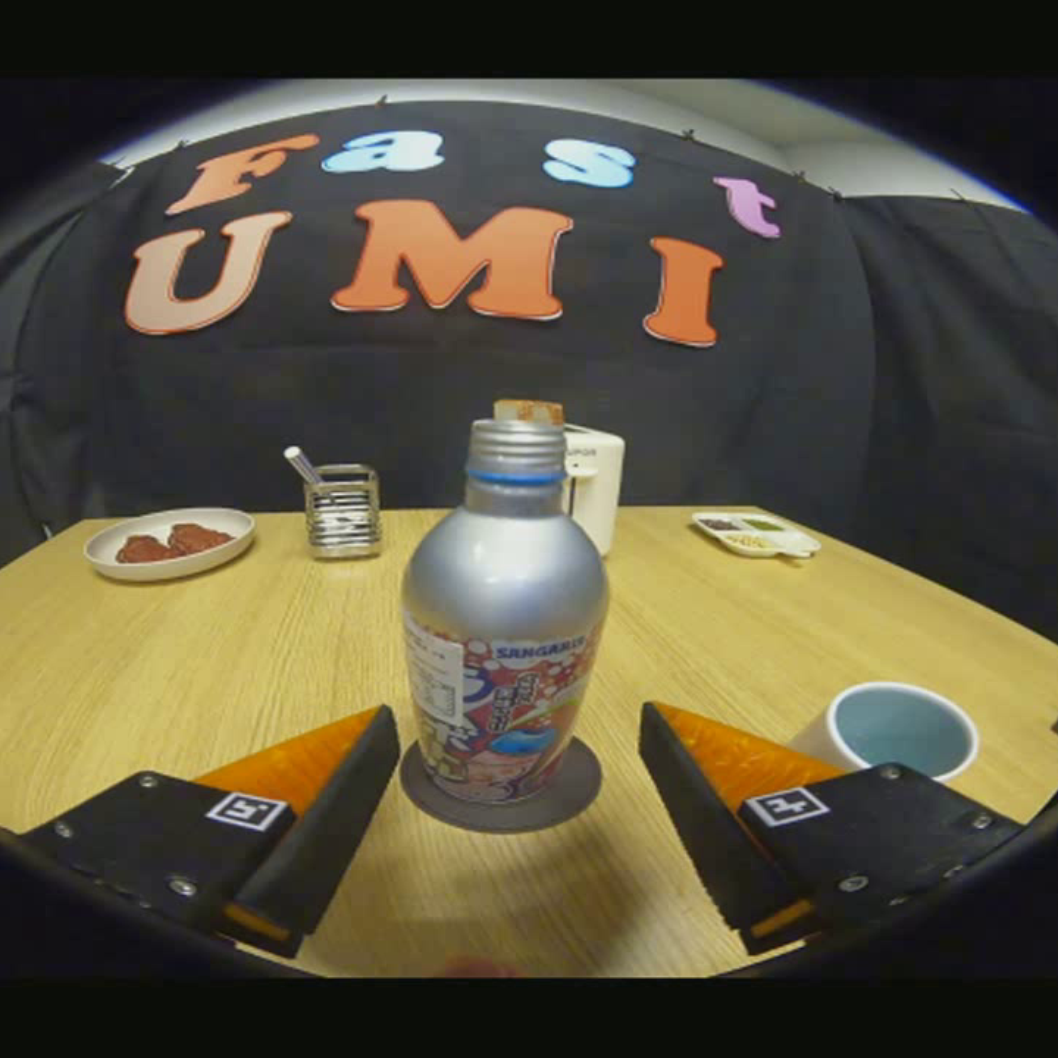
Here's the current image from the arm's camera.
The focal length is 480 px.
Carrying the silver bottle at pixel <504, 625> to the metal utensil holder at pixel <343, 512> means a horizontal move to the left in the frame.
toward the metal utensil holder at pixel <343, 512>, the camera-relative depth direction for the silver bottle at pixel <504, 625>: farther
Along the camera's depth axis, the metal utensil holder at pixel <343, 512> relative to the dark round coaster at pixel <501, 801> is farther.
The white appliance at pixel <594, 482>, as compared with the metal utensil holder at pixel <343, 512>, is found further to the right in the image.
